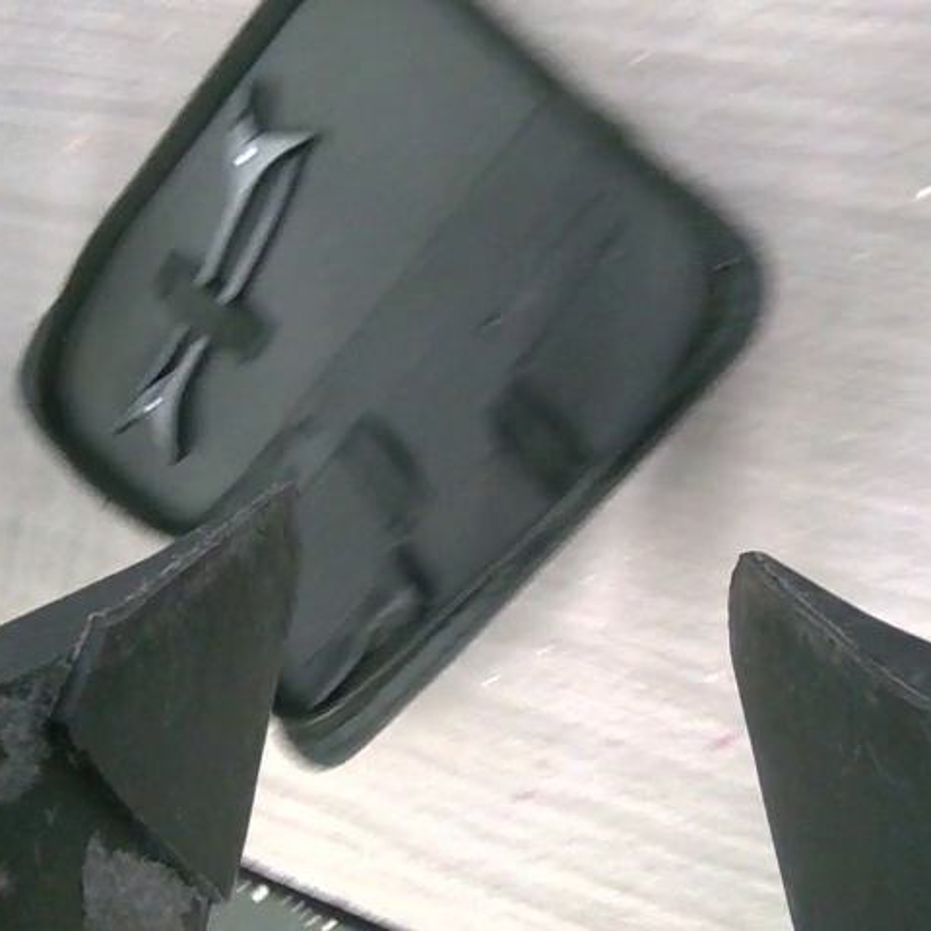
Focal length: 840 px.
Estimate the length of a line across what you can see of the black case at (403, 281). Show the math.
Real size ~ 21.4 cm
Opposite edges: (168, 532), (577, 97)
Apparent size = sqrt((577 - 168)**2 + (532 - 97)**2) = 597 px
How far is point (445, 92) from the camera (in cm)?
26.9
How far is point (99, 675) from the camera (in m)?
0.08
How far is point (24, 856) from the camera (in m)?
0.07
